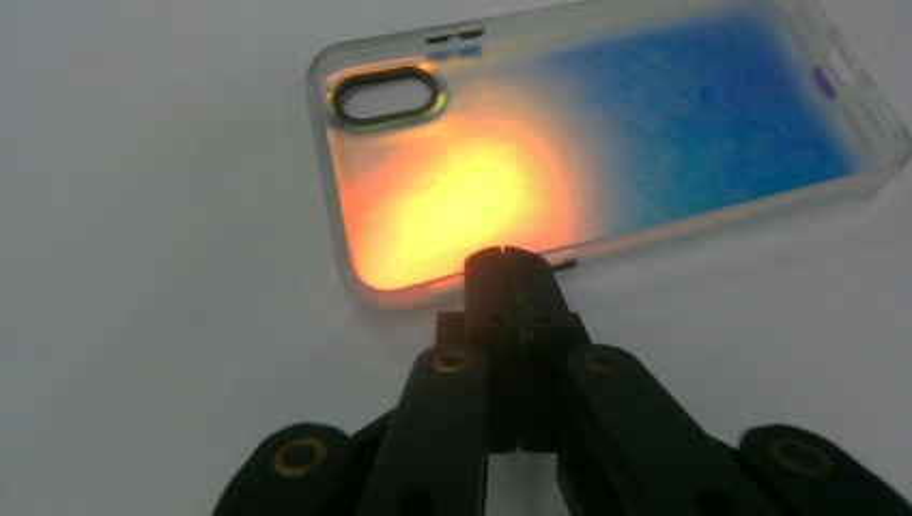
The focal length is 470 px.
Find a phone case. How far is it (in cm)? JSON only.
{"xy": [603, 140], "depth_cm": 11.3}
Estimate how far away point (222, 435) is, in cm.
10.7
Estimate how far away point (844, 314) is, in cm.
11.5
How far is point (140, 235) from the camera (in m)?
0.122
